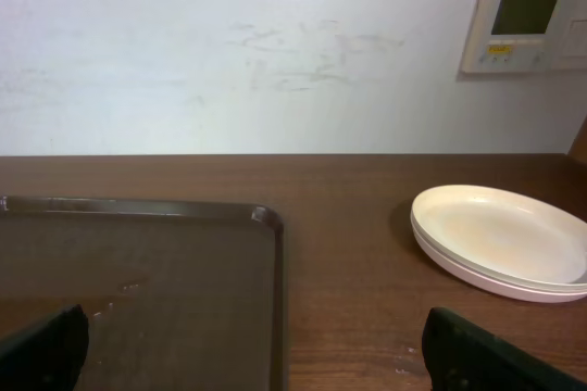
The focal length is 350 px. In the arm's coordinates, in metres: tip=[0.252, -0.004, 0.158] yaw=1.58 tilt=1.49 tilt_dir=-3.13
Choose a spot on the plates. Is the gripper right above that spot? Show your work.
Plates: at (507, 249)
Going straight down, the gripper lands: below the image
Gap right in the image: about 0.278 m
Gap up in the image: about 0.246 m
Image right, in the arm's axes = (cos(yaw), sin(yaw)) = (cos(1.58), sin(1.58)) = (-0.009, 1.000)
Image up, in the arm's axes = (-sin(yaw), cos(yaw)) = (-1.000, -0.009)
Move = gap right * image right + gap up * image up = 0.278 * (-0.009, 1.000) + 0.246 * (-1.000, -0.009) = (-0.249, 0.276) m
Target = tip + move = (0.252, -0.004) + (-0.249, 0.276) = (0.003, 0.272) m
Length of the move = sqrt((-0.249)^2 + 0.276^2) = 0.372 m
Lined up (within 0.02 m)? 0.372 >= 0.02, so no
